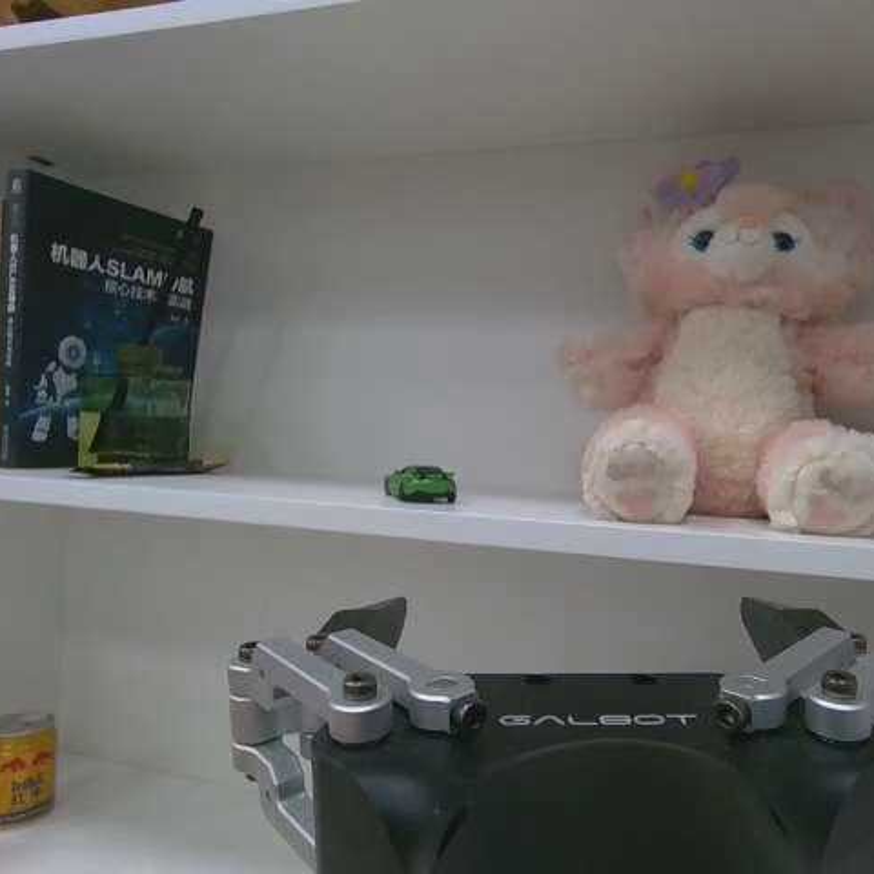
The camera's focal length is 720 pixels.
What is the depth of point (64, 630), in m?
0.822
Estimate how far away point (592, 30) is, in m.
0.470
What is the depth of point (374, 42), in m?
0.497
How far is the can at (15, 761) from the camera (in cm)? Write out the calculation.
Real size ≈ 9.6 cm
Edge pixels: (15, 714), (15, 822)
Size in pixels = 822 - 714 = 108 px
Depth = focal length · real size / size in pixels = 720 · 9.6 / 108 = 64.0 cm
